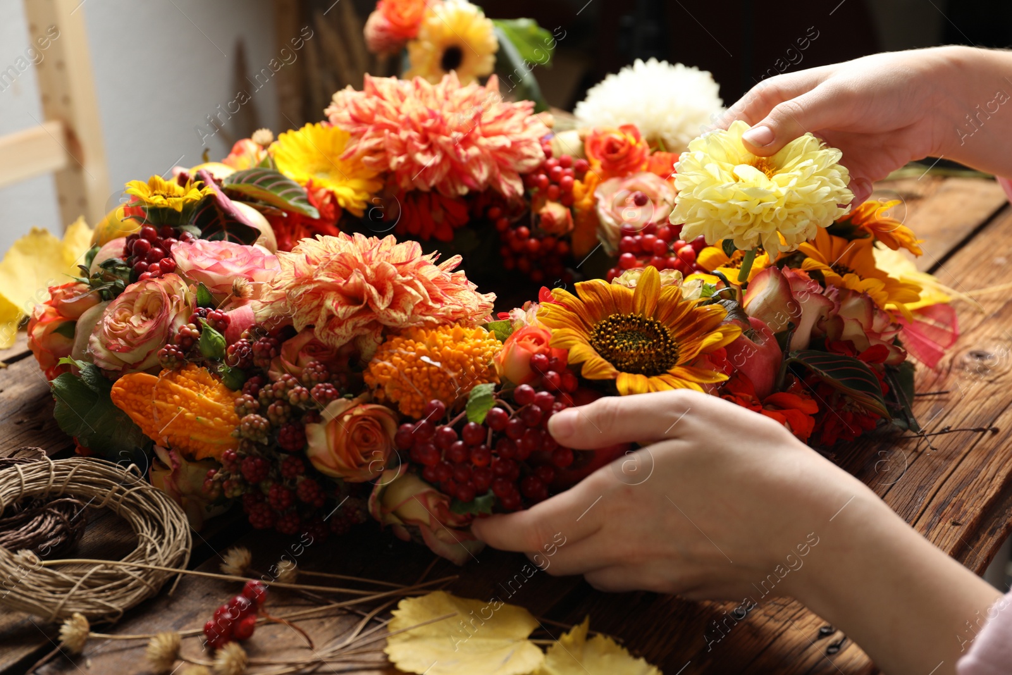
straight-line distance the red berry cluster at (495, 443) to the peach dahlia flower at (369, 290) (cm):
8.8
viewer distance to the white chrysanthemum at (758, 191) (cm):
55.5
